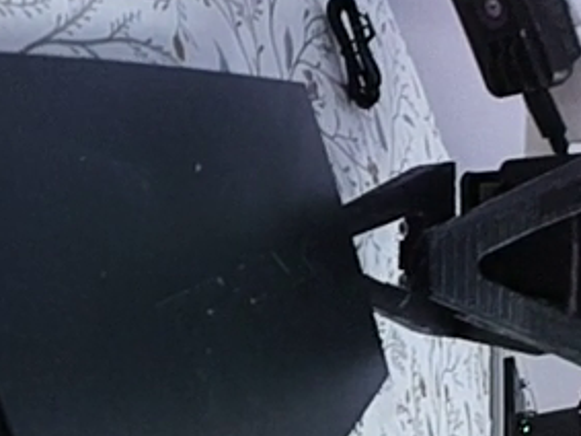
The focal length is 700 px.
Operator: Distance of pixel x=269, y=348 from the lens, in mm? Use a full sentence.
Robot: Relative to the camera, pixel x=269, y=348 sits at a depth of 151 mm.
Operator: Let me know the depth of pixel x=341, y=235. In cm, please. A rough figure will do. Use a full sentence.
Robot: The z-distance from the camera to pixel x=341, y=235 is 21 cm.
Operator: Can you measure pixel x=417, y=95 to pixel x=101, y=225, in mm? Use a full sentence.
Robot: The segment joining pixel x=417, y=95 and pixel x=101, y=225 has a length of 496 mm.
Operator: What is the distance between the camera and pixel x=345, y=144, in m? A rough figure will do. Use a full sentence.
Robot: From where the picture was taken, pixel x=345, y=144 is about 0.34 m away.
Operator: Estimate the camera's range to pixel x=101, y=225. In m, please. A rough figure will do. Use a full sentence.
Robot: In camera coordinates, pixel x=101, y=225 has a depth of 0.11 m.
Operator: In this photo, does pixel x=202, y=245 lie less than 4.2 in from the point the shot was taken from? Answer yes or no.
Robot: no
